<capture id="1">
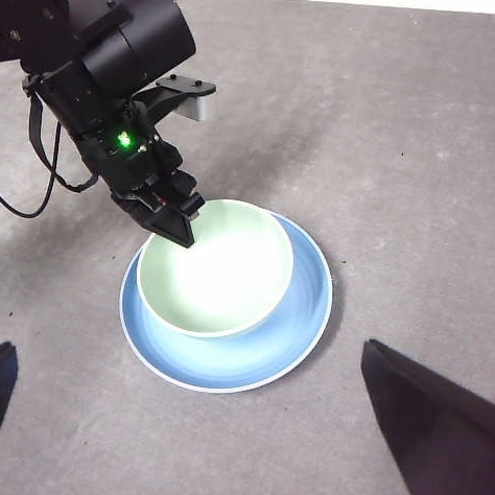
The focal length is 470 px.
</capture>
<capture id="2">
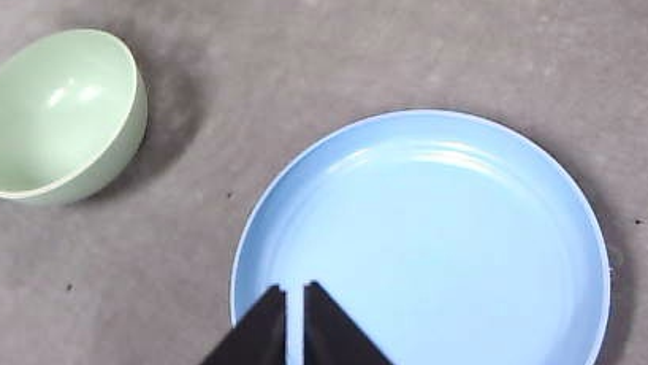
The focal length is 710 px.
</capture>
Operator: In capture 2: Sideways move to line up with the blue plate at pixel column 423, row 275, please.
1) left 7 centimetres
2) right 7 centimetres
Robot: 2) right 7 centimetres
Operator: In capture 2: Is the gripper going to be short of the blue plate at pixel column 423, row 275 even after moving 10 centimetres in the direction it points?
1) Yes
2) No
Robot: 1) Yes
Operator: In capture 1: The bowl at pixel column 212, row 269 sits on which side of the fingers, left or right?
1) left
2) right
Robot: 2) right
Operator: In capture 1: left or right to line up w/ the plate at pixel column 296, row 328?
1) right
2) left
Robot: 1) right
